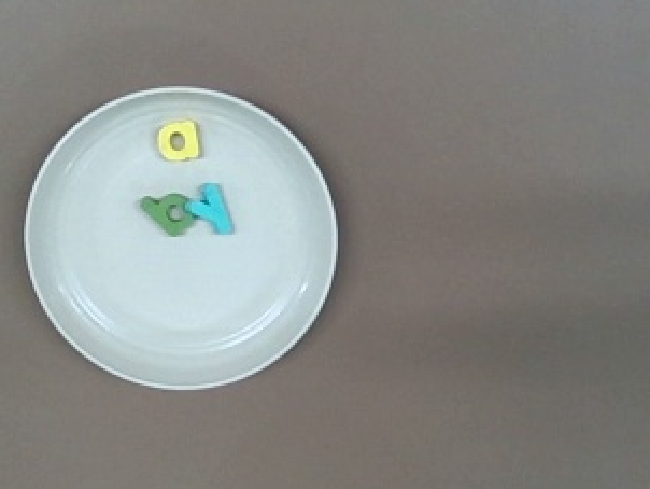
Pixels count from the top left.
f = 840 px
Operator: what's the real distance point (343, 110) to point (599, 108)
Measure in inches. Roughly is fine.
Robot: 7 in
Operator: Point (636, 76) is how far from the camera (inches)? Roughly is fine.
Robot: 22 in
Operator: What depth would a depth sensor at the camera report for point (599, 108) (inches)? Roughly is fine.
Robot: 22 in
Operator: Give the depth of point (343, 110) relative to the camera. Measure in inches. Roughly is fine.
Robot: 21 in
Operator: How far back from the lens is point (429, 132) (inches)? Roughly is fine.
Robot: 22 in
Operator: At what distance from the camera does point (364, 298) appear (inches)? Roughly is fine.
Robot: 22 in
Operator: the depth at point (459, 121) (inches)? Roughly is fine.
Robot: 22 in
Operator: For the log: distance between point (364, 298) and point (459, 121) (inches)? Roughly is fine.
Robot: 5 in
